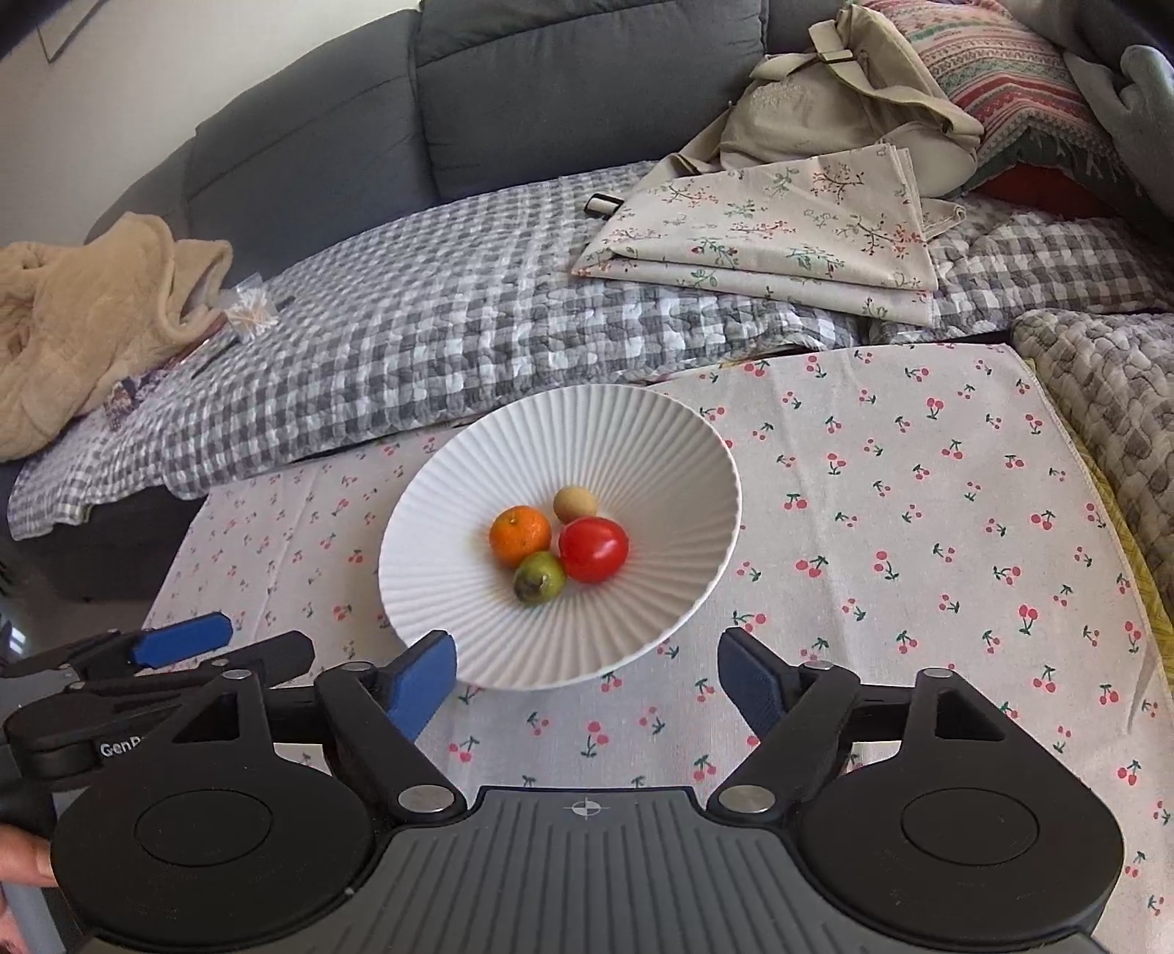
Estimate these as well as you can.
which is wider irl, the matt ribbed white plate at (658, 468) or the glossy red tomato at (593, 544)?
=> matt ribbed white plate
what move in the camera's directions, left/right, up/down and forward/back, gets the small tan fruit at (572, 501) to where the glossy red tomato at (593, 544) is? Answer in inches.
=> right: 0.5, then down: 0.9, then back: 1.3
In the picture, would the small tan fruit at (572, 501) be moved right or left to get to the cherry-print cloth at (923, 518)?
=> right
When the cherry-print cloth at (923, 518) is moved to the matt ribbed white plate at (658, 468), does it go right or left in the photo?
=> left
